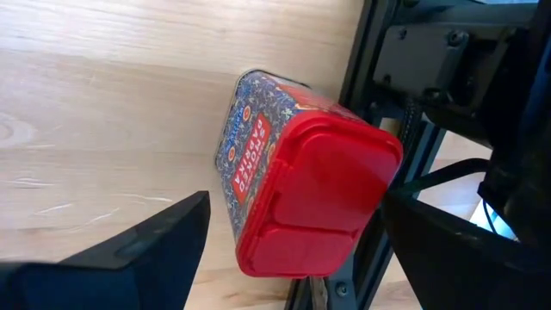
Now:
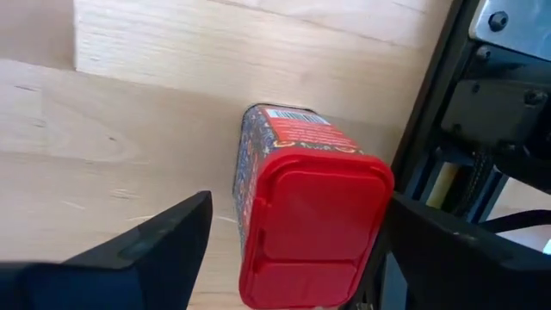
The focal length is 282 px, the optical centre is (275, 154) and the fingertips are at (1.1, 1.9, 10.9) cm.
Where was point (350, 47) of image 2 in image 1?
out of view
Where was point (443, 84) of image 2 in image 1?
[374, 33]
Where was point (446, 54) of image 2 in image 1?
[376, 1]
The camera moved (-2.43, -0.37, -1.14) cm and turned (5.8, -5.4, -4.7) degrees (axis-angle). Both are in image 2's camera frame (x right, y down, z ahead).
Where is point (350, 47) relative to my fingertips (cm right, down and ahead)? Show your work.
Same point in image 1: out of view, so can't triangulate
Depth ≈ 15.5 cm
Right of the camera = (x − centre x) × depth ÷ focal length = (350 − 275) × 15.5 ÷ 282 = 4.1 cm
Down from the camera = (y − centre y) × depth ÷ focal length = (47 − 154) × 15.5 ÷ 282 = -5.9 cm
Offset = (right, down, depth) − fingertips = (4.1, -5.9, 15.5) − (1.1, 1.9, 10.9) = (3.0, -7.8, 4.6) cm
Between the fingers? no
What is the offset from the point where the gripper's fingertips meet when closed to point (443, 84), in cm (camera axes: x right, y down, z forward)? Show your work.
Same point in image 1: (374, 33)
Lens distortion: small
Corrected for the turn = (374, 33) rotated by (-5.8, 5.4, 4.7) degrees = (409, 71)
Shift in x = 409 − 443 = -34 px
Pixels from centre = 409 − 275 = 134 px
Depth = (focal length × move right − pixels from centre × move ahead) ÷ shift = (282 × (-2.43) − 134 × (-1.14)) ÷ (-34) = (-685.26 − (-152.76)) ÷ (-34) = -532.5 ÷ (-34) = 15.7 cm
Right of the camera = (x − centre x) × depth ÷ focal length = (443 − 275) × 15.7 ÷ 282 = 9.4 cm
Down from the camera = (y − centre y) × depth ÷ focal length = (84 − 154) × 15.7 ÷ 282 = -3.9 cm
Offset = (right, down, depth) − fingertips = (9.4, -3.9, 15.7) − (1.1, 1.9, 10.9) = (8.3, -5.8, 4.8) cm
Between the fingers? no
